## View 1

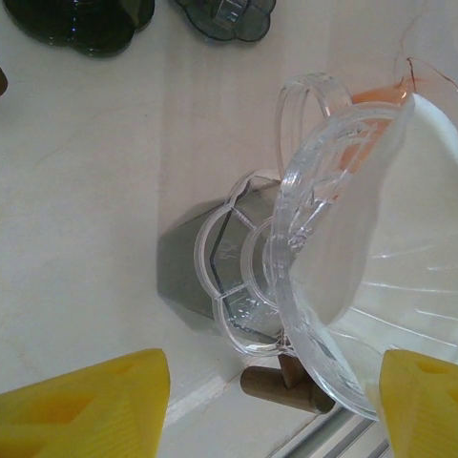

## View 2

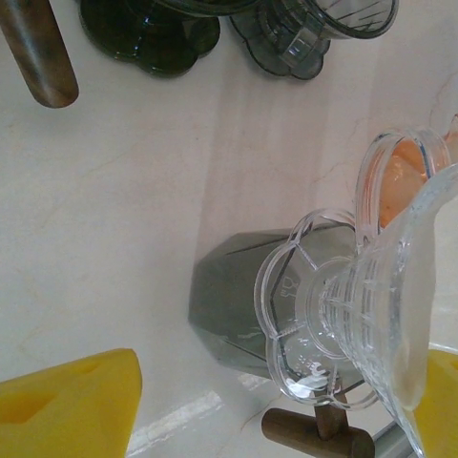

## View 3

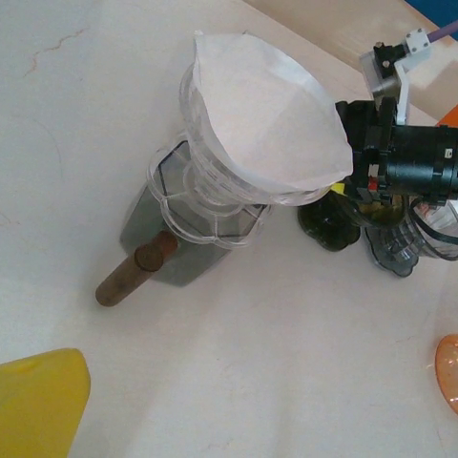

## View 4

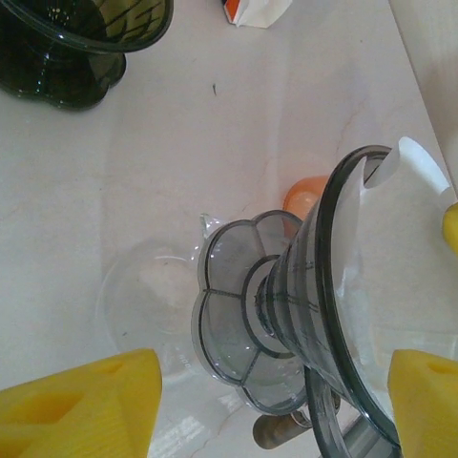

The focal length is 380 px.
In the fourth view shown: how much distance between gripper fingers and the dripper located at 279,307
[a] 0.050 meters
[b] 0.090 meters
[a]
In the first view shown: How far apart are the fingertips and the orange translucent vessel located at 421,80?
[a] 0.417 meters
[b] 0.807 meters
[a]
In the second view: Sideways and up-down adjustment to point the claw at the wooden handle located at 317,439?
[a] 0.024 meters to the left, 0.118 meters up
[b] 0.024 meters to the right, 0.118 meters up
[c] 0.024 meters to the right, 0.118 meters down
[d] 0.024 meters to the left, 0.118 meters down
[c]
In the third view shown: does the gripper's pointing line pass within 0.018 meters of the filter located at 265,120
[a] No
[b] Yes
[a]
